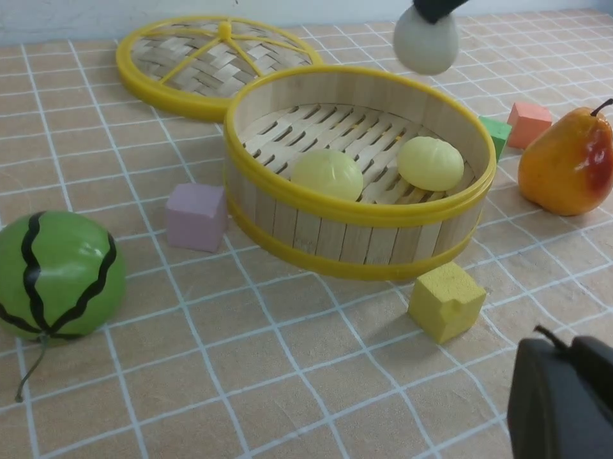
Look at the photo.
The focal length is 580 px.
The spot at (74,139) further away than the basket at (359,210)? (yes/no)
Yes

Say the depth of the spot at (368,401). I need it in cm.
34.9

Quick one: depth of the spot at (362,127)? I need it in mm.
555

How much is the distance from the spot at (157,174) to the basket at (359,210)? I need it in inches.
8.0

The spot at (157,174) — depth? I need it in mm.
505

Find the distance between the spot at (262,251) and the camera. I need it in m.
0.445

